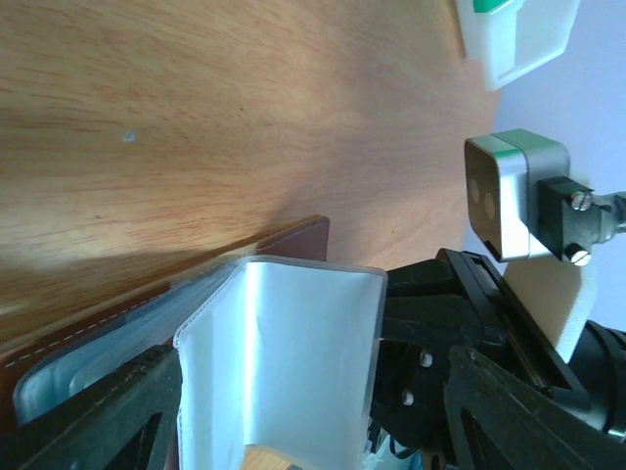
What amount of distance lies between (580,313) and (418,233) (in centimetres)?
24.9

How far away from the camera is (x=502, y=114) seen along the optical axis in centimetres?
63.7

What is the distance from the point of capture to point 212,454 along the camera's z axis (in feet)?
0.41

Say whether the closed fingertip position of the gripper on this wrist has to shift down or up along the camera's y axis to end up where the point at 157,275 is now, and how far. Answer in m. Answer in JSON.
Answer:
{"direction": "up", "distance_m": 0.021}

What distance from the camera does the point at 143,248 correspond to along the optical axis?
0.11m

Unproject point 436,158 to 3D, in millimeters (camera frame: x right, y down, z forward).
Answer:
(120, -70, 363)

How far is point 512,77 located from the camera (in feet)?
1.13

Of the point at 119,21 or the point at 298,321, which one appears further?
the point at 298,321

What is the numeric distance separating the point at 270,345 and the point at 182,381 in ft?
0.15

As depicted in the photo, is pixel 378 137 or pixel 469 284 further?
pixel 378 137

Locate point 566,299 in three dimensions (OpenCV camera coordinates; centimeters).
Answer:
(9.0, 2.3, 13.2)

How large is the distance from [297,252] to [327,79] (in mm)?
78

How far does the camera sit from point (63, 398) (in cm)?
8.5

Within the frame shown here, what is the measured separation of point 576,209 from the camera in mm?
115

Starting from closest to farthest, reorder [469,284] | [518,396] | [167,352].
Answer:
[518,396], [167,352], [469,284]

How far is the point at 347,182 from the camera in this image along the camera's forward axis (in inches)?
8.37

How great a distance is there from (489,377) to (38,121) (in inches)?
4.22

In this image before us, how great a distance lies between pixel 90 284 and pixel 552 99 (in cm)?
70.9

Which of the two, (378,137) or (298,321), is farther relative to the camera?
(378,137)

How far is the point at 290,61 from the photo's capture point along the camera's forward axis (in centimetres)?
14.3

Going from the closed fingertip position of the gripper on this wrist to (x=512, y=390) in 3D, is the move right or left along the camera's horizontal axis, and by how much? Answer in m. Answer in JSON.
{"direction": "right", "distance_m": 0.037}

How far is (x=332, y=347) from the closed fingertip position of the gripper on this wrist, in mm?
39

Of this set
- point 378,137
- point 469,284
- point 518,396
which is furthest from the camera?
point 378,137

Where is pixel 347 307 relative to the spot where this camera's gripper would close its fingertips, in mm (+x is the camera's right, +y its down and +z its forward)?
(12, -8, 36)

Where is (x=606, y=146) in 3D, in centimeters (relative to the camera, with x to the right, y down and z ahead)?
(45.4, -13.1, 58.0)

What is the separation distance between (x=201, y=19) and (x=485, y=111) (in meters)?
0.52

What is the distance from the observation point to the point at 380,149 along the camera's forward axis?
9.48 inches
